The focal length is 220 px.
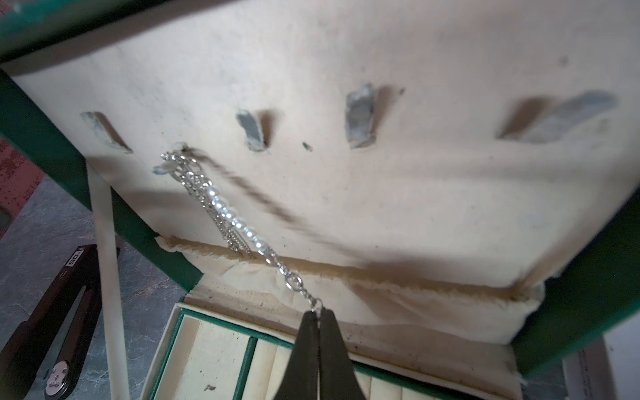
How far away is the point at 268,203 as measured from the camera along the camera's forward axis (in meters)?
0.105

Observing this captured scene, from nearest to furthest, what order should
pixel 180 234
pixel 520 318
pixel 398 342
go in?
pixel 520 318, pixel 398 342, pixel 180 234

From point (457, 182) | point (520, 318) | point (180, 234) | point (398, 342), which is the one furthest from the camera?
point (180, 234)

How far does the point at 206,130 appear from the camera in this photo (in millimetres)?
87

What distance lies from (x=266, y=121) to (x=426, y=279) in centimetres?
9.8

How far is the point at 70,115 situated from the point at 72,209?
0.405 meters

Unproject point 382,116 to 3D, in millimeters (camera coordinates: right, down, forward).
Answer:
(19, -21, 64)

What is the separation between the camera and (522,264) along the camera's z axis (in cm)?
8.3

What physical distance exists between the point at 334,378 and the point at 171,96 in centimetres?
10.1

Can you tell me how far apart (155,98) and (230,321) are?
0.140 meters

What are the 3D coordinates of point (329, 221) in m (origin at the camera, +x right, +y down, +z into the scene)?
(0.006, 0.011, 0.101)

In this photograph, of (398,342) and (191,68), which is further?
(398,342)

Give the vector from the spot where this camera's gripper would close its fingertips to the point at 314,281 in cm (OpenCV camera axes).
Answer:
(-0.2, -0.5, 3.3)

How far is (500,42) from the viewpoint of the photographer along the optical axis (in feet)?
0.155

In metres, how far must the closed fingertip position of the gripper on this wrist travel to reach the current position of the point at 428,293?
0.055

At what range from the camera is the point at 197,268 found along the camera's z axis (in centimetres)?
17.3

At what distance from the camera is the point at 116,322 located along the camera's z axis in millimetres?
138

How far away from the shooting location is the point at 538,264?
8.0 centimetres

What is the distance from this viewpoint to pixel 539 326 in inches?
3.75

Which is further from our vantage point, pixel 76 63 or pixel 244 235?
pixel 244 235

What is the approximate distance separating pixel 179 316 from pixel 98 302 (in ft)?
0.628

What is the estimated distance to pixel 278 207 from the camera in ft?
0.344

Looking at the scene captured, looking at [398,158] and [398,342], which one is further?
[398,342]

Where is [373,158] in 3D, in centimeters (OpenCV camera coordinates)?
(1.9, -1.1, 7.4)

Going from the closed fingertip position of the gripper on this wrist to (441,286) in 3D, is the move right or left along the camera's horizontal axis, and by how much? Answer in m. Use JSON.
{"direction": "right", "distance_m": 0.059}

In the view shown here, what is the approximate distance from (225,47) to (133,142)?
0.074 m

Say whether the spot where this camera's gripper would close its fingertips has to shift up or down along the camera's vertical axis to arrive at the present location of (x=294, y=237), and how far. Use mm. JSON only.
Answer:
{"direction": "up", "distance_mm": 31}
